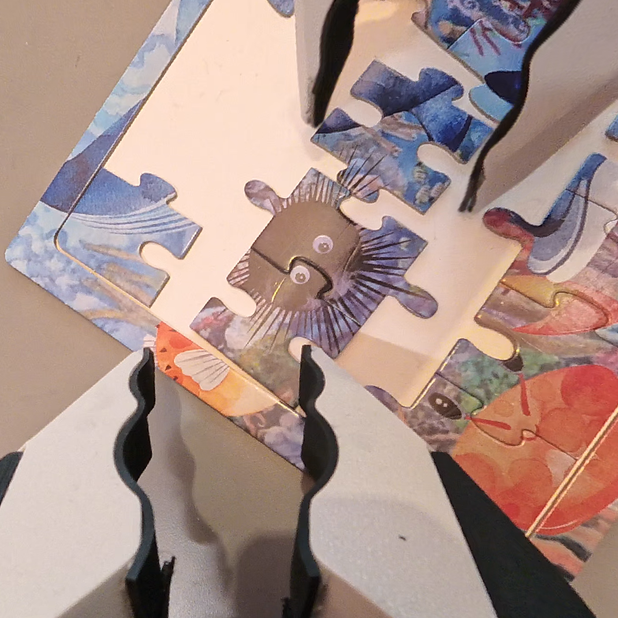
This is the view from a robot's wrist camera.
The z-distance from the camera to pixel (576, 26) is 0.12 m.
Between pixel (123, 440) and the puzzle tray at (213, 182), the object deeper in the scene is the puzzle tray at (213, 182).
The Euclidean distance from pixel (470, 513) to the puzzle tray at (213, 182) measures 0.14 m.
